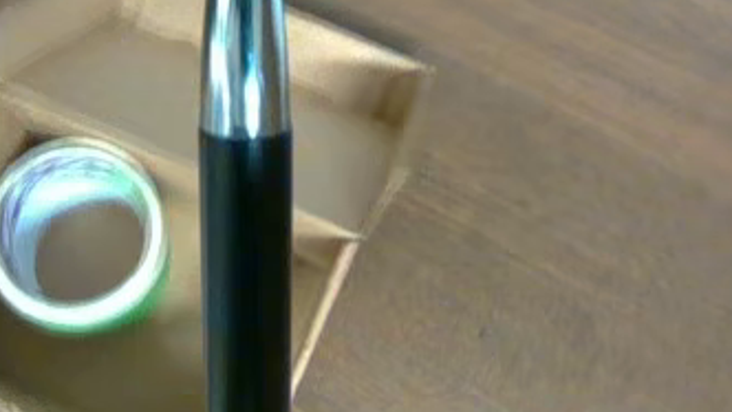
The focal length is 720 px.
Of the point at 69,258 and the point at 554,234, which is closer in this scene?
the point at 69,258

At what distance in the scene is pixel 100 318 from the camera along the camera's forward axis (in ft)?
1.084

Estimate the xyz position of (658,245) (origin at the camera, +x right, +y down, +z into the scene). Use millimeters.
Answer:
(173, 24, 459)

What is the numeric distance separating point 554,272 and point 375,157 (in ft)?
0.431

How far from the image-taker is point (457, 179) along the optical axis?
0.453m

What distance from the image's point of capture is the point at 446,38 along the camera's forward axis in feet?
1.557

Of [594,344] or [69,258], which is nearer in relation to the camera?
[69,258]

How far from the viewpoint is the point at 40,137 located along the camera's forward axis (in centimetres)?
37.4

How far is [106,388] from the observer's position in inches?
15.56

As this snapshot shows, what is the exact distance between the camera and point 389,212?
1.453ft

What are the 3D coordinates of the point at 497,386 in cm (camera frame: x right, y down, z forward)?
(7.4, 10.5, 42.7)

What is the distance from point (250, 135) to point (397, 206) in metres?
0.376

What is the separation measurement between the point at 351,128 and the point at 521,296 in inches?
5.56

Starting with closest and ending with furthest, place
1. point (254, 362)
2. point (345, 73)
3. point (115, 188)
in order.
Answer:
point (254, 362) → point (115, 188) → point (345, 73)

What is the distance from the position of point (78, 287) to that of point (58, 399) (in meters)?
0.066

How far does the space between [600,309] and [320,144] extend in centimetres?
19.4

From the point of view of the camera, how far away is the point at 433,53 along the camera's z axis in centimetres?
47.1

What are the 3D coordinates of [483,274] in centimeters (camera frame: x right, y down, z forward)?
(6.8, 4.1, 44.1)

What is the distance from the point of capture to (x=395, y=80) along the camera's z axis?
0.439 m

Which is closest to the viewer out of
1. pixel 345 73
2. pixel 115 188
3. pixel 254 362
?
pixel 254 362

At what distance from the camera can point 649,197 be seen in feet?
1.528

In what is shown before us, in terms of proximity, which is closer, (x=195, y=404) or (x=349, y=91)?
(x=195, y=404)

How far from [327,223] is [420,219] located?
0.113 m
